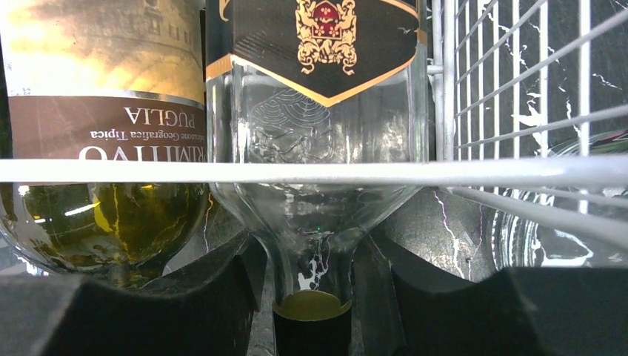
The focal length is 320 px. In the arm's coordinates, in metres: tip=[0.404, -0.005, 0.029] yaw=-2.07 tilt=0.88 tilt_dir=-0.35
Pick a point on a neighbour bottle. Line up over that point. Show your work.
Neighbour bottle: pixel (104, 141)
Spot straight below the gripper: (310, 222)
Error right in the image ≈ -0.055 m
Error up in the image ≈ 0.032 m
Image right, in the arm's axes = (cos(yaw), sin(yaw)) = (cos(-2.07), sin(-2.07)) = (-0.479, -0.878)
Image up, in the arm's axes = (-sin(yaw), cos(yaw)) = (0.878, -0.479)
Move = error right × image right + error up × image up = -0.055 × (-0.479, -0.878) + 0.032 × (0.878, -0.479) = (0.054, 0.033) m
Goal = tip + move = (0.404, -0.005) + (0.054, 0.033) = (0.458, 0.028) m
Distance to move = √(0.054² + 0.033²) = 0.063 m
Lined up before moving (within 0.02 m)? 0.063 ≥ 0.02, so no
